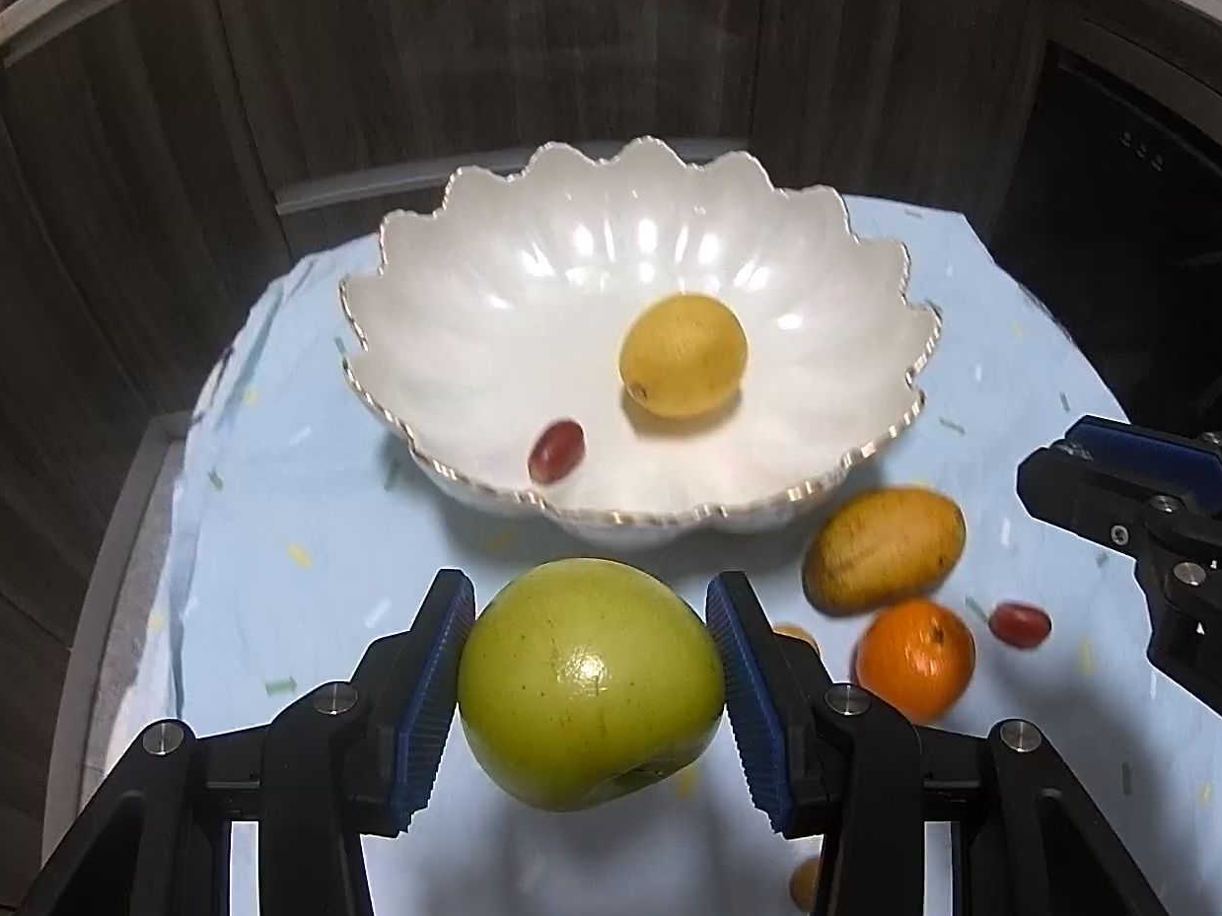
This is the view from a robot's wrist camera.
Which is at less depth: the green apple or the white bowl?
Closer: the green apple
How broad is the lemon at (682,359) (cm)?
It's about 5.8 centimetres across.
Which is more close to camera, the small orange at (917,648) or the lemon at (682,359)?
Closer: the small orange
